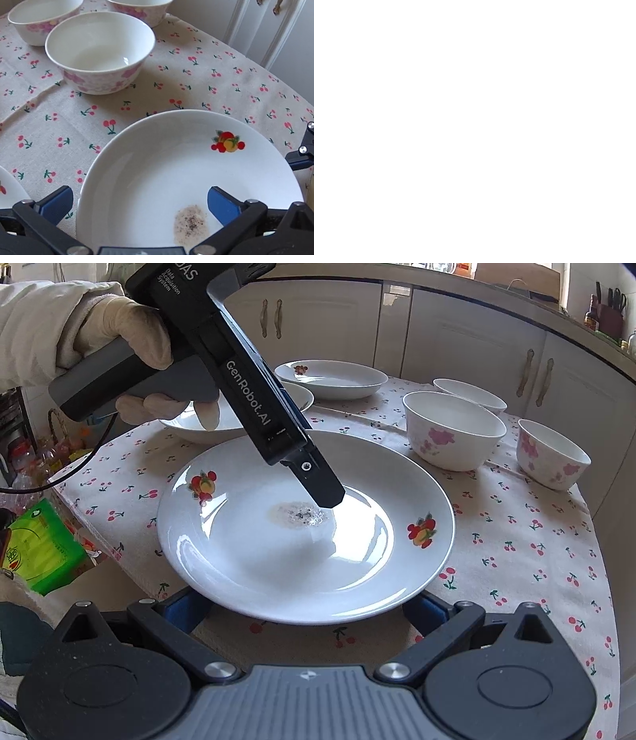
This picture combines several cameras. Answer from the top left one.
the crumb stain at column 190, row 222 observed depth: 154 millimetres
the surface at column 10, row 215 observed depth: 77 millimetres
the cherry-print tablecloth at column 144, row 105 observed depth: 221 millimetres
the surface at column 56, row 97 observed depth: 210 millimetres
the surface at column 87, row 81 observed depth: 179 millimetres
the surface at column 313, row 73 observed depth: 526 millimetres
